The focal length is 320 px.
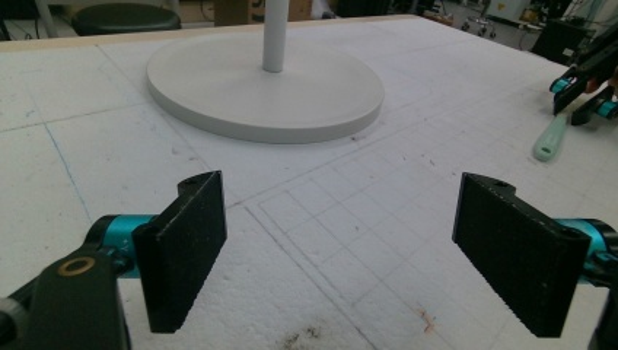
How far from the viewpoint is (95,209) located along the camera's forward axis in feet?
0.501

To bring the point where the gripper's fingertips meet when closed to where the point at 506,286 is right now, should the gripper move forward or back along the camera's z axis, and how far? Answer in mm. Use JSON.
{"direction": "back", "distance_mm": 35}

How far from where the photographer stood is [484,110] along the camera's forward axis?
13.03 inches

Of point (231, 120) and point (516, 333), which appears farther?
point (231, 120)

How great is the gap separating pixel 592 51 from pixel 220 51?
1.314 feet

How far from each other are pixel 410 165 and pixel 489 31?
3653mm

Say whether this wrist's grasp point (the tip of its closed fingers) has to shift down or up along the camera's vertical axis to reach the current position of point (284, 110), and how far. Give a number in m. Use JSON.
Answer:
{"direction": "up", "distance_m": 0.056}

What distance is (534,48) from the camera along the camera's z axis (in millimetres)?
2269

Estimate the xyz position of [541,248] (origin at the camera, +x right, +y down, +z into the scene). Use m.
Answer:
(0.050, 0.016, 0.067)

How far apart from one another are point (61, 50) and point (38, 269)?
25.2 cm

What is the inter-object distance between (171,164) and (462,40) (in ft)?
1.933

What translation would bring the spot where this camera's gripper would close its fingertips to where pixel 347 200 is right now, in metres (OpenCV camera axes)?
(0.013, 0.007, 0.072)

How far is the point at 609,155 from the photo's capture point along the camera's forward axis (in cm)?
29.1

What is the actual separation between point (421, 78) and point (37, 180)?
0.369 metres

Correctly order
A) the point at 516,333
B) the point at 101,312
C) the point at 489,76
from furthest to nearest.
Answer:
the point at 489,76 → the point at 516,333 → the point at 101,312

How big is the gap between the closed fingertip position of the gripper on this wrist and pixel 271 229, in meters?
0.057

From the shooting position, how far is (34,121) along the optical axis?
19.9 cm

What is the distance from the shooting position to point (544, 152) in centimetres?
26.5

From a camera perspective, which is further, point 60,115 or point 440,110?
point 440,110

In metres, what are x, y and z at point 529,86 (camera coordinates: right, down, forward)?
(0.295, -0.118, 0.420)

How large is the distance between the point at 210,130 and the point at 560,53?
2.754 m

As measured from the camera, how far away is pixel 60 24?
61.61 inches

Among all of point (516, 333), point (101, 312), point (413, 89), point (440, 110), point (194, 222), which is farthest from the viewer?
point (413, 89)

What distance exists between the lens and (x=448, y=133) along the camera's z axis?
0.896 ft

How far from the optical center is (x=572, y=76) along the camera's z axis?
0.345 m

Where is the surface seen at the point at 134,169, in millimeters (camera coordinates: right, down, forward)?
(-99, -3, 178)

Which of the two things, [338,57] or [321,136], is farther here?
[338,57]
